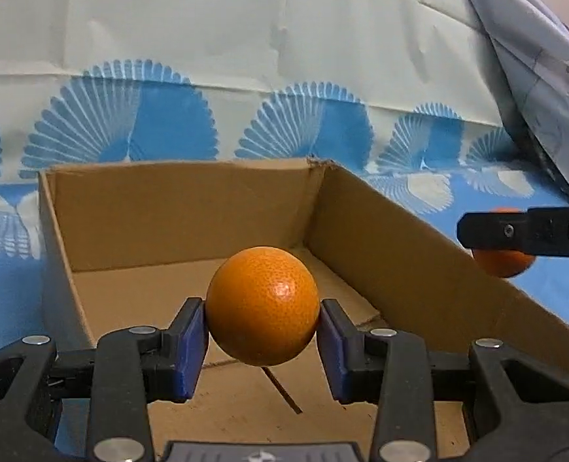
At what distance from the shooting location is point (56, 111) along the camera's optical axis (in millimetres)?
523

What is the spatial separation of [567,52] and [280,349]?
40.63 inches

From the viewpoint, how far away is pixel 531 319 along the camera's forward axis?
315 mm

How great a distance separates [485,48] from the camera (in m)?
0.966

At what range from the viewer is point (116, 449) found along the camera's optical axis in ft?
0.203

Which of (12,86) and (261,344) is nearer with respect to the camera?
(261,344)

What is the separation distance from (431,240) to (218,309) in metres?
0.290

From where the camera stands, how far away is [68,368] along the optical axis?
0.299ft

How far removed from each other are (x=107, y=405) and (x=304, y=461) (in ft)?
0.110

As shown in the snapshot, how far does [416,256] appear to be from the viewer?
15.99 inches

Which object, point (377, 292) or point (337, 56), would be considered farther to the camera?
point (337, 56)

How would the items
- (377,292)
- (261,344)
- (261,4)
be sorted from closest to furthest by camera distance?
(261,344)
(377,292)
(261,4)

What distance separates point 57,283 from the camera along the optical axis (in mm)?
269

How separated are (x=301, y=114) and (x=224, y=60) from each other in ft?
0.510

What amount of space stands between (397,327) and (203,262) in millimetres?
194

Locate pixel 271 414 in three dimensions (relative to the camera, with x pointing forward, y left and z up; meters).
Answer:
(0.324, 0.009, -0.128)

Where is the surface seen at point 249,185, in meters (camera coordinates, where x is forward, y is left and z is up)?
(0.451, 0.032, 0.042)

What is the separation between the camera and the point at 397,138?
0.876m

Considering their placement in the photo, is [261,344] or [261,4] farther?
[261,4]

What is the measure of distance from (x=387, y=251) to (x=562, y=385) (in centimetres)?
36.2

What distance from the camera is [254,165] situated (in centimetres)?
44.6

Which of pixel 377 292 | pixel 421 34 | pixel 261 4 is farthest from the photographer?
pixel 421 34

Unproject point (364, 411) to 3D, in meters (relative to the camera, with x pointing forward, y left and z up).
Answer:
(0.341, -0.060, -0.134)
